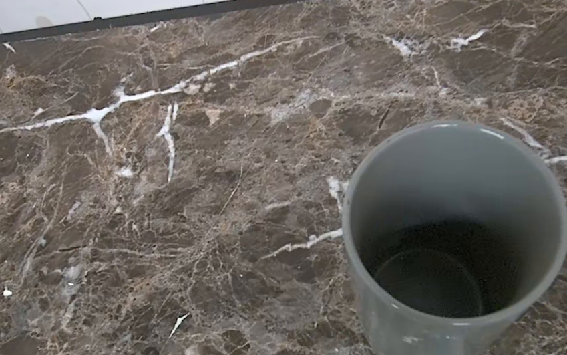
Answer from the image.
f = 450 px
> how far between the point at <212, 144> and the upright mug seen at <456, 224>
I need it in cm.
19.3 cm.
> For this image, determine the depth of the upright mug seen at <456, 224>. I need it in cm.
23.7 cm.
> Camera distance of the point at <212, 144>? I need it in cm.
35.3 cm.
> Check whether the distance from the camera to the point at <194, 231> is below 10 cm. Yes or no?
No.
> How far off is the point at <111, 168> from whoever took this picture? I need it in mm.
360 mm.
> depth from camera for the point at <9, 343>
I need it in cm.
29.8 cm.
